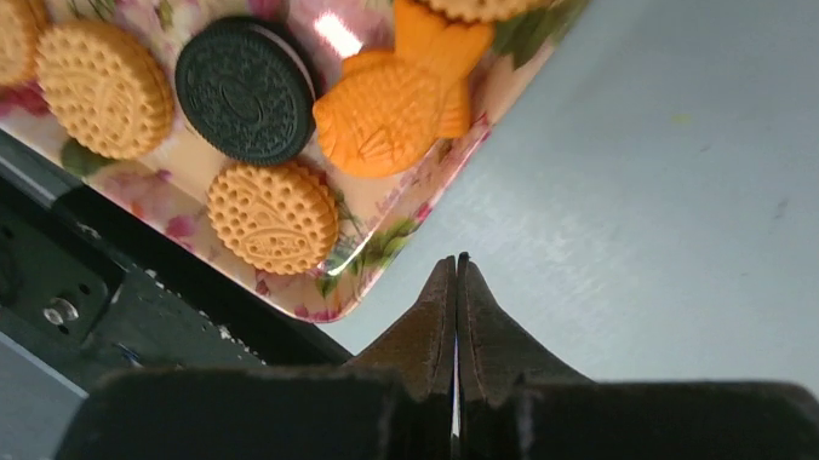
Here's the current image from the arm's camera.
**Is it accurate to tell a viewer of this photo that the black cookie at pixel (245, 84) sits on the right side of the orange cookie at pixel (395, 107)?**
No

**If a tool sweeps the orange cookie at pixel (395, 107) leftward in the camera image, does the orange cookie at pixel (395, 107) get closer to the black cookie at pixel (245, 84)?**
Yes

